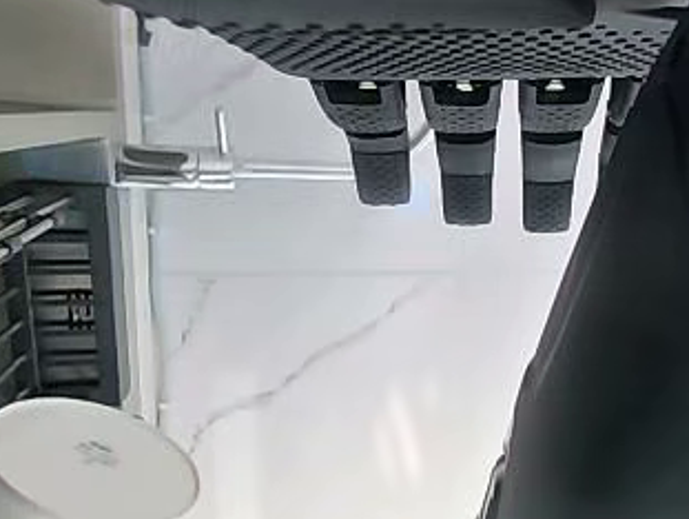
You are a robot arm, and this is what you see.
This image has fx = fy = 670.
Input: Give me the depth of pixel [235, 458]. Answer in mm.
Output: 900
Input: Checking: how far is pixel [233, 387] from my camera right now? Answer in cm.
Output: 88
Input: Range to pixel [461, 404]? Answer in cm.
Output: 92
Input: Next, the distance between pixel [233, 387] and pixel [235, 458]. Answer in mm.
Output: 91
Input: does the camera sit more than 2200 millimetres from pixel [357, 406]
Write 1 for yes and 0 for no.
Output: 0
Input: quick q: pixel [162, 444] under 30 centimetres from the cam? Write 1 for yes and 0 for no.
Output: 0
